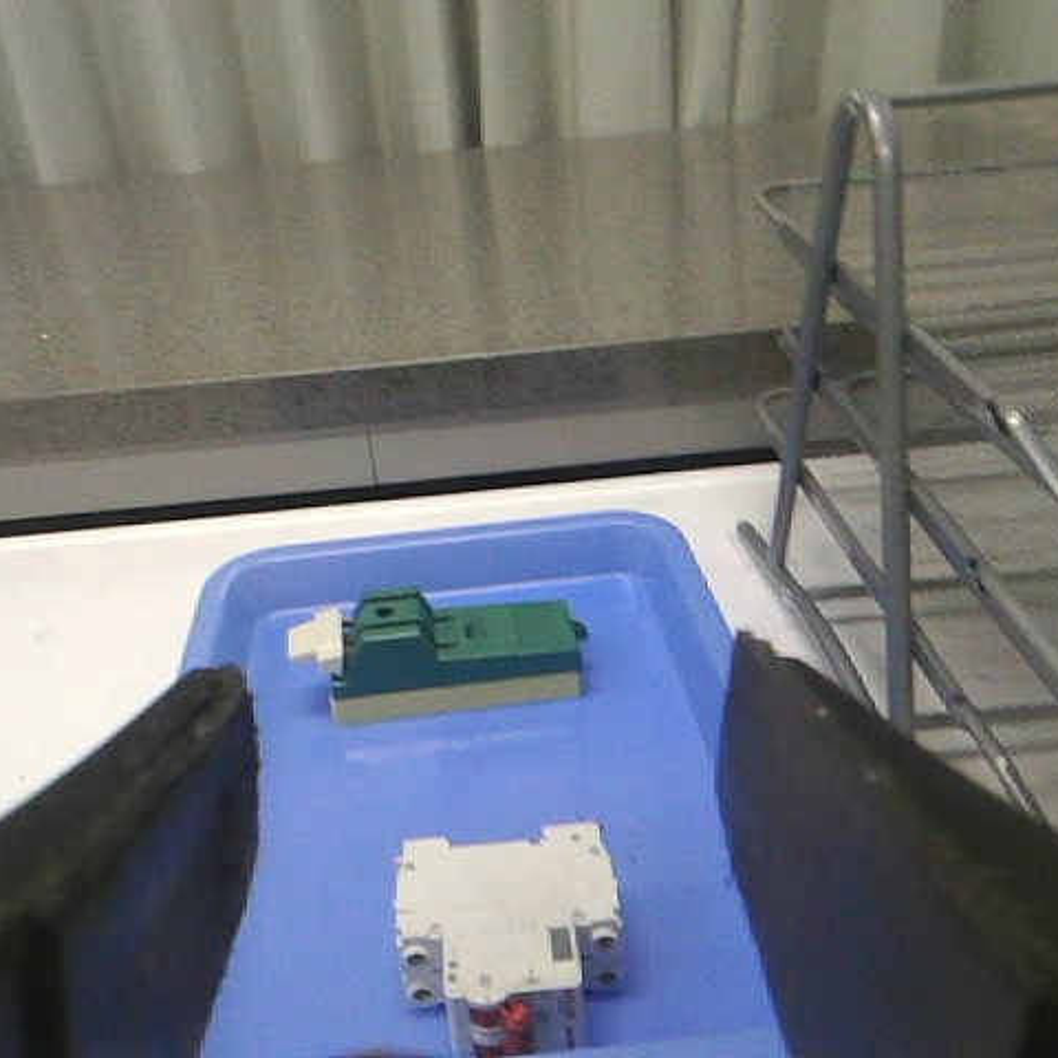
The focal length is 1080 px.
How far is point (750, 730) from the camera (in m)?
0.11
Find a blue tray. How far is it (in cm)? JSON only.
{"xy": [622, 754], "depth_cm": 48.6}
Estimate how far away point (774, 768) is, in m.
0.11
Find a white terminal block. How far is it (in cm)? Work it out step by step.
Position in the image: (503, 920)
Edge pixels: (401, 954), (620, 930)
Size in pixels = √((620 - 401)² + (954 - 930)²) = 220 px
Real size ≈ 7.5 cm
Distance from the camera = focal length × real size / size in pixels = 1080 × 7.5 / 220 = 36.8 cm
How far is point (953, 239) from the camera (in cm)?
59.0
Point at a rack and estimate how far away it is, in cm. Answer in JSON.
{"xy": [959, 375], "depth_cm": 35.5}
